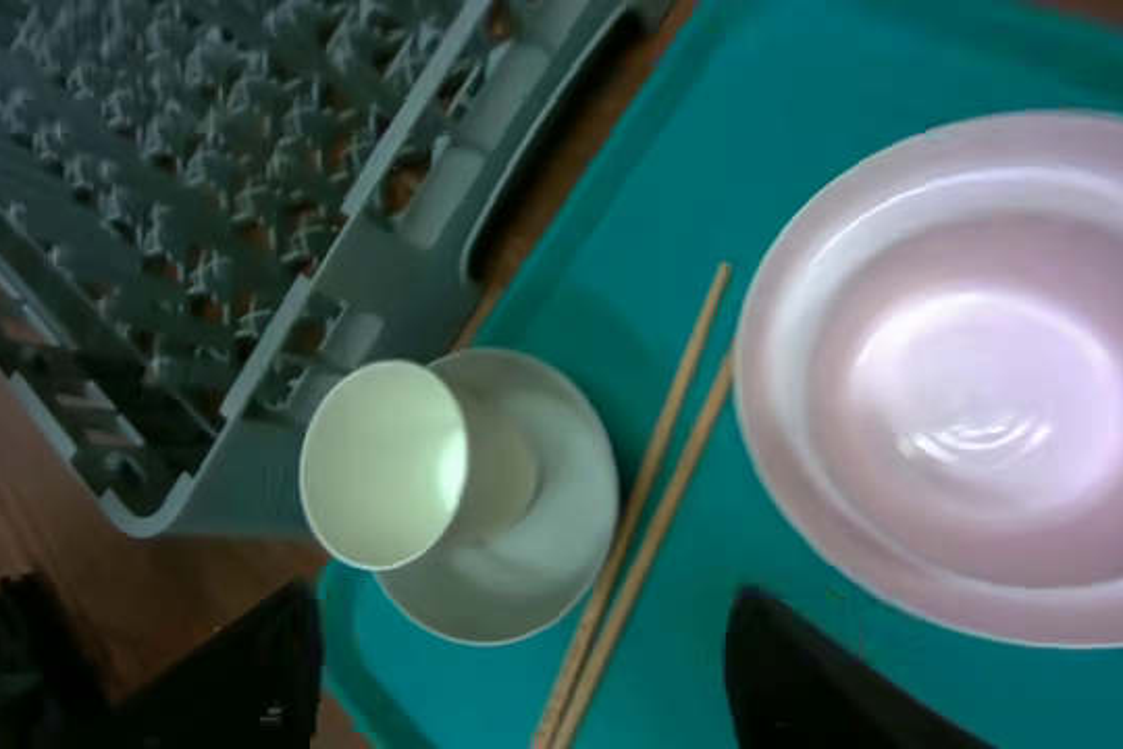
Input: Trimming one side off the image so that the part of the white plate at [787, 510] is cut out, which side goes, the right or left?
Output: Right
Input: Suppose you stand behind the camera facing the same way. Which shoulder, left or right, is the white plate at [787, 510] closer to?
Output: Right
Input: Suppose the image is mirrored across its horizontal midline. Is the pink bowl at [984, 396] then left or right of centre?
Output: Right
